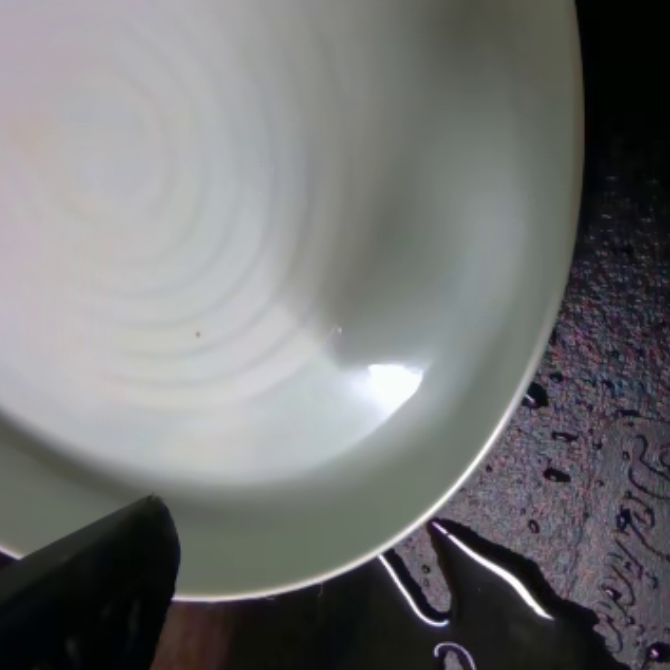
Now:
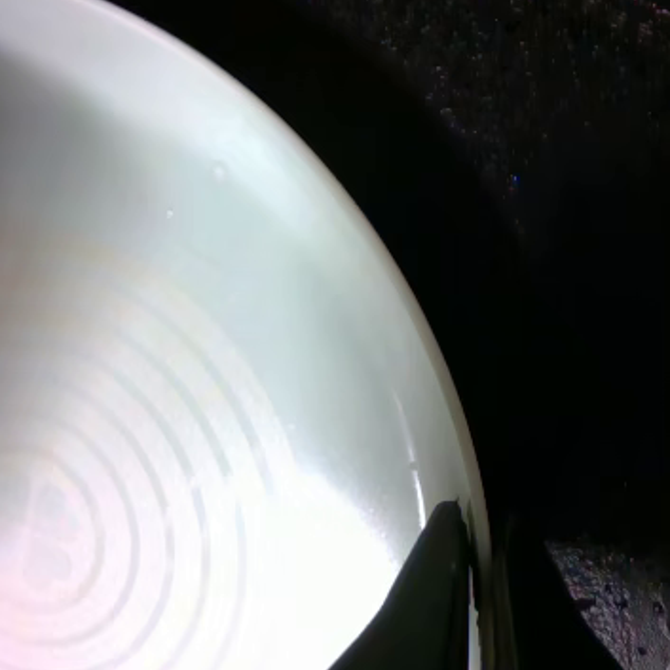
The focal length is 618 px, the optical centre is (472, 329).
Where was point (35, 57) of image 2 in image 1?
out of view
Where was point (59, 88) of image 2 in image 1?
out of view
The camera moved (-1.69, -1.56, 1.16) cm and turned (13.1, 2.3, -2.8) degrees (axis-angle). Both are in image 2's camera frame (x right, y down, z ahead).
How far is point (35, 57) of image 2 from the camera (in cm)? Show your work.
Match in image 1: out of view, so can't triangulate
Depth by eye ≈ 10.6 cm
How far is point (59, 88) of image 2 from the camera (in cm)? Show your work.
Match in image 1: out of view, so can't triangulate
Depth by eye ≈ 10.6 cm
